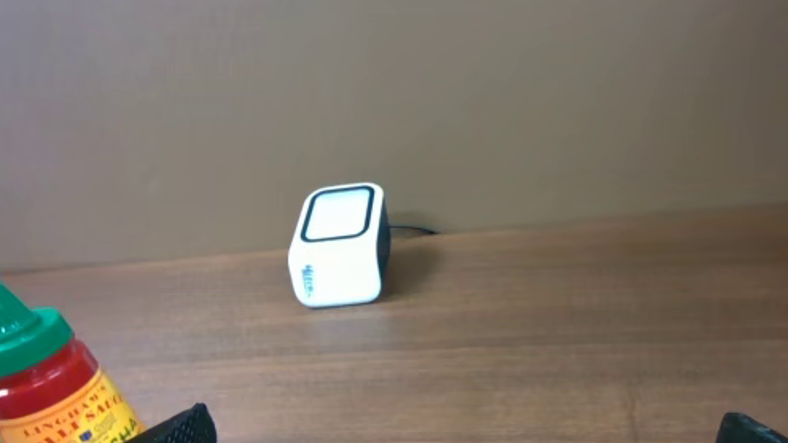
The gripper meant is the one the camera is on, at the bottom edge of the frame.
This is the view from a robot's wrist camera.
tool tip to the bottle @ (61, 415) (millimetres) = 235
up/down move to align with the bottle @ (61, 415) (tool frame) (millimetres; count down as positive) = 96
